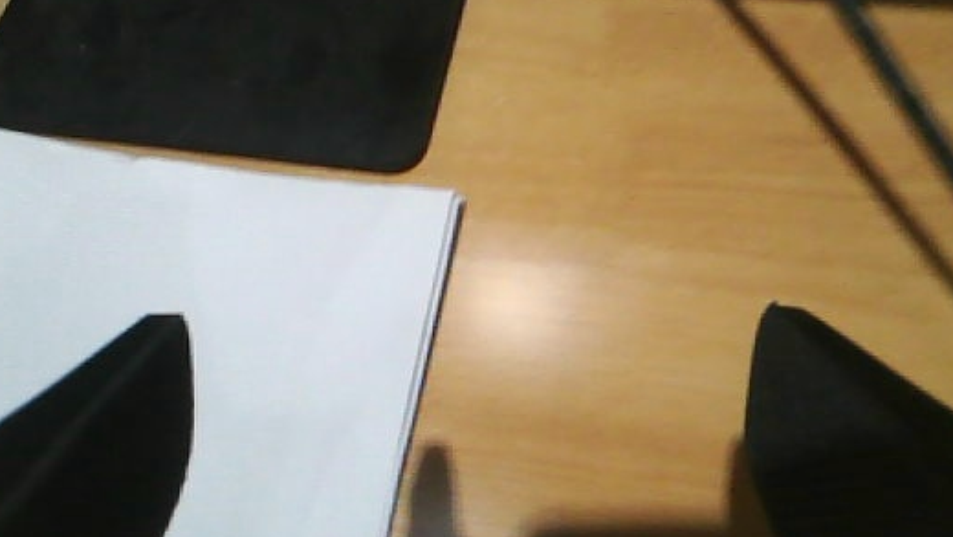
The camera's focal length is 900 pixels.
In this image, the paper sits on the gripper's left.
Counting only the direction the gripper points, the paper is ahead of the jaw tips by 16.8 centimetres.
